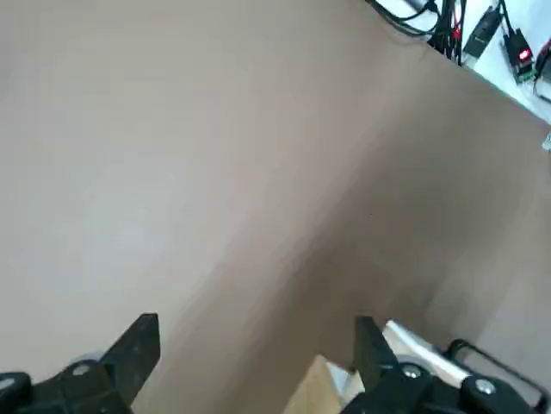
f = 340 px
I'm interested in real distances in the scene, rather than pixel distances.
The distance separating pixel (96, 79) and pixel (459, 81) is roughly 24.0 in.
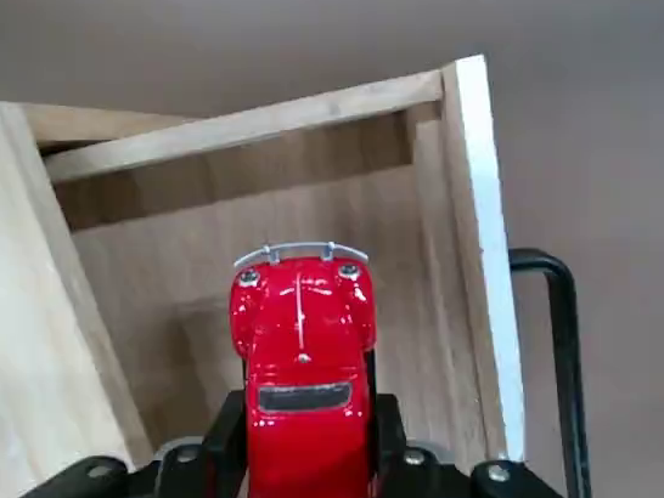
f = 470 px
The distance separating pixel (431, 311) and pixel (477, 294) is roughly 1.9 in.
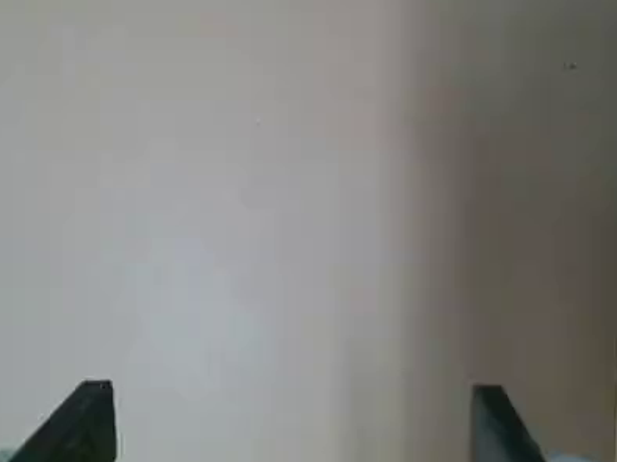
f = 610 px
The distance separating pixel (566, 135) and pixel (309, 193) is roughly 9.8 in.
